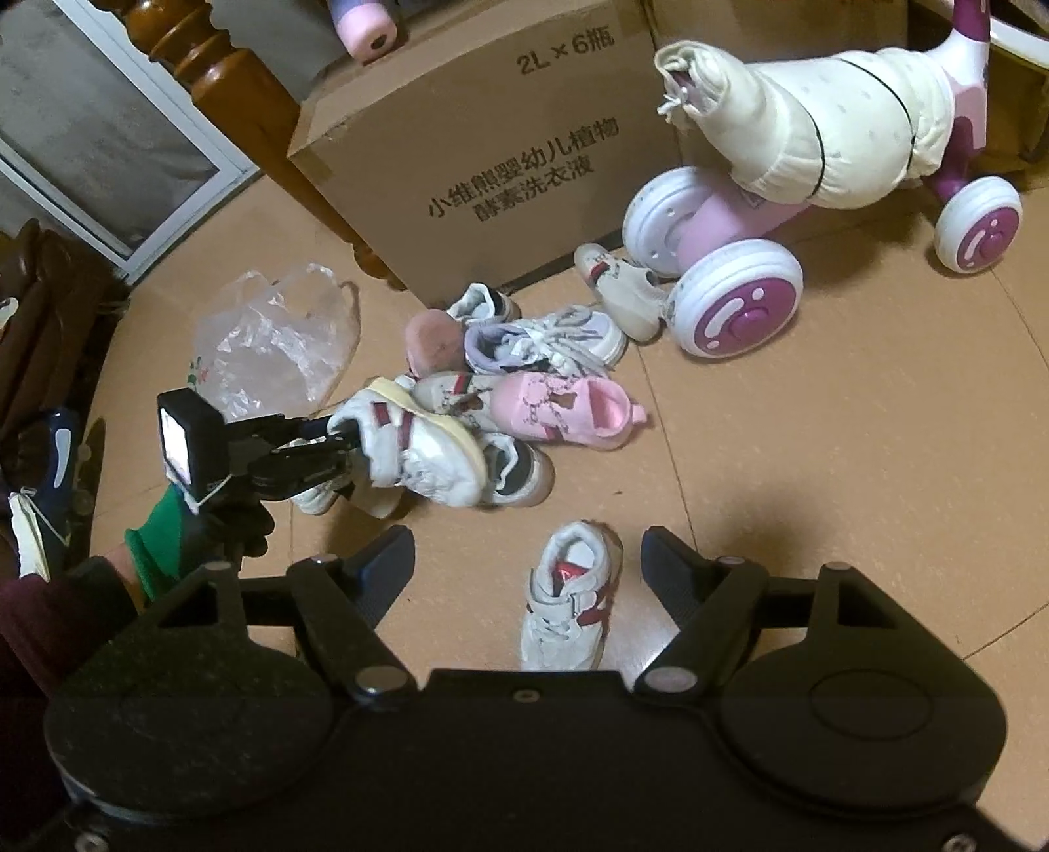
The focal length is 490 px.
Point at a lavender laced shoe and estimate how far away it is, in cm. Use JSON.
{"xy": [545, 338], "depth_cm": 47.1}
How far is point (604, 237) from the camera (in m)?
0.56
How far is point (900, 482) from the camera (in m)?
0.35
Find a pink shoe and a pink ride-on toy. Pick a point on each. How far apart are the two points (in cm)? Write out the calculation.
Pink shoe: at (564, 410), depth: about 42.9 cm
Pink ride-on toy: at (787, 197), depth: about 28.6 cm
Offset in the image plane: about 21.4 cm
Depth offset = 42.9 - 28.6 = 14.3 cm
Straight-line distance = sqrt(offset in the image plane^2 + depth offset^2) = sqrt(21.4^2 + 14.3^2) = 25.7 cm
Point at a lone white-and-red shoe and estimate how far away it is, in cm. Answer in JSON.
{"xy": [571, 597], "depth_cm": 38.0}
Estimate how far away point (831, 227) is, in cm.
47.3
